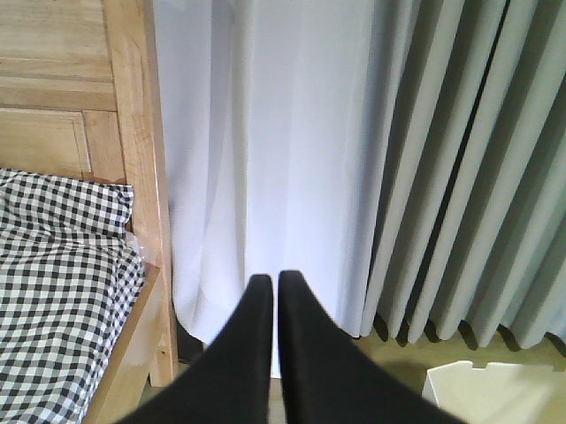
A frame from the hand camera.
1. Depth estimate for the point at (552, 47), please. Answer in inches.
35.2in.
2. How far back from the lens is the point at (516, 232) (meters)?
1.143m.
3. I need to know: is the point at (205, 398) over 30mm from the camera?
Yes.
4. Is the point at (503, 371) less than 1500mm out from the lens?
Yes.
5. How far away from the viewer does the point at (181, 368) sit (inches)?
47.4in.
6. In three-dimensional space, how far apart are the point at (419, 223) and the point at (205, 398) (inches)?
44.2in.
